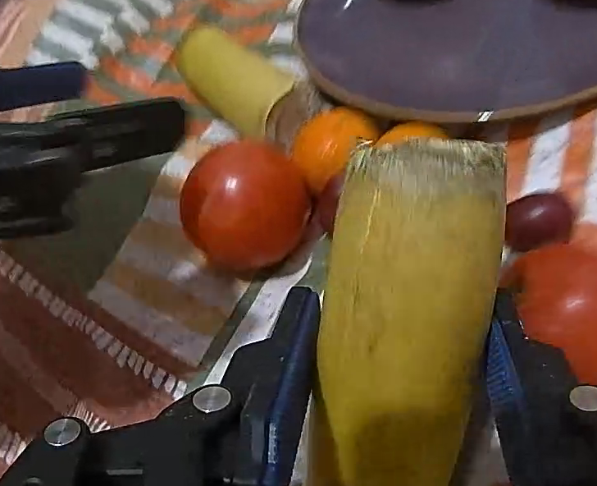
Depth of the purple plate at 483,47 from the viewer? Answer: It's roughly 21.4 cm from the lens.
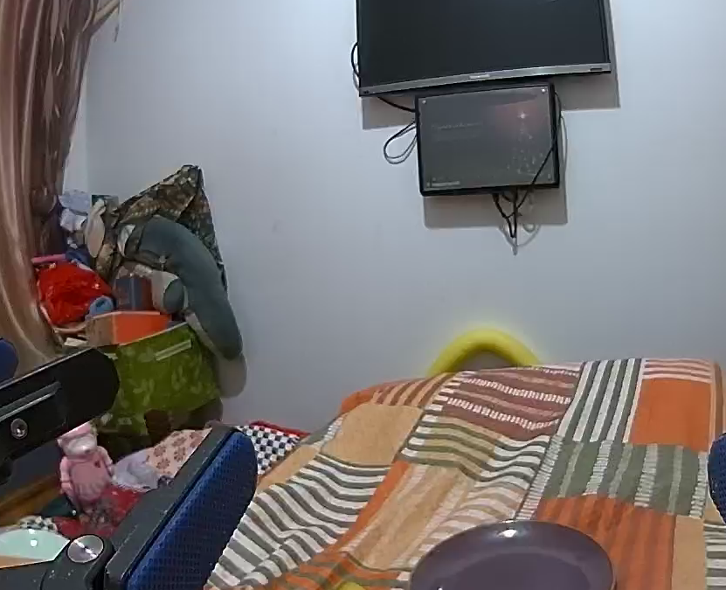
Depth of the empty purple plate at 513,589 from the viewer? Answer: It's roughly 44.2 cm from the lens.
